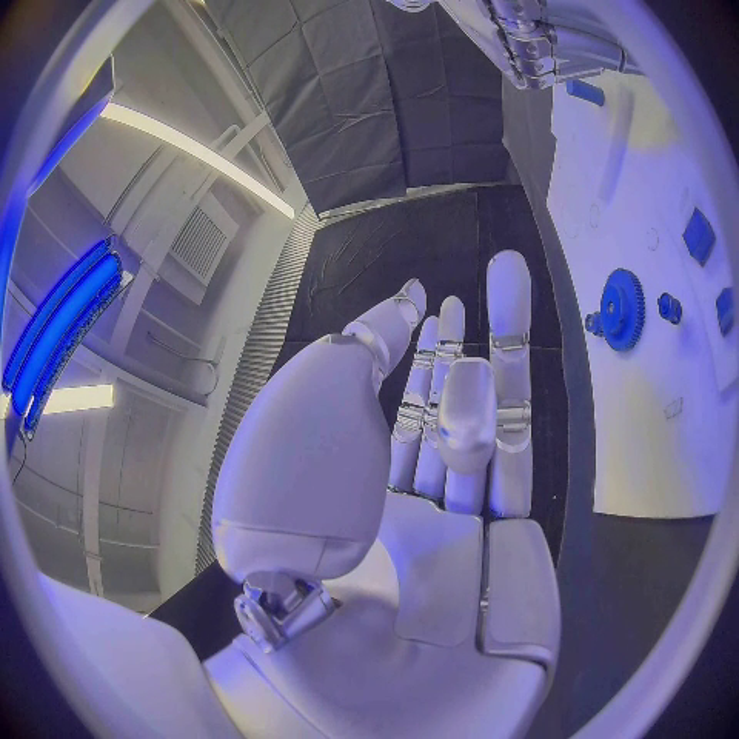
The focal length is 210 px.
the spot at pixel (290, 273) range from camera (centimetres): 141.8
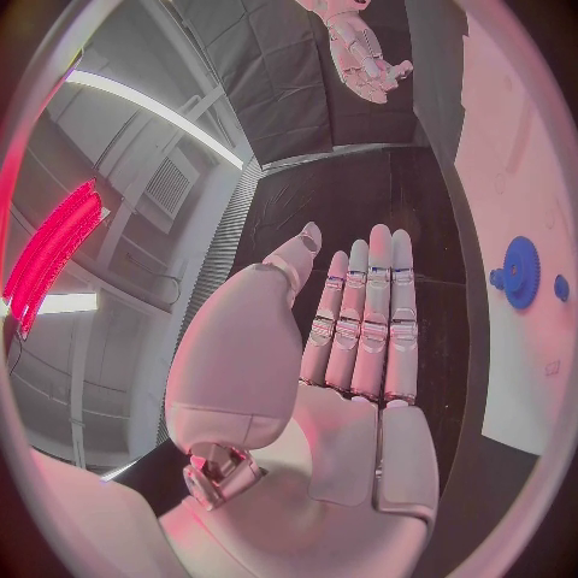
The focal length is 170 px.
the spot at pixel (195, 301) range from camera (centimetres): 125.0
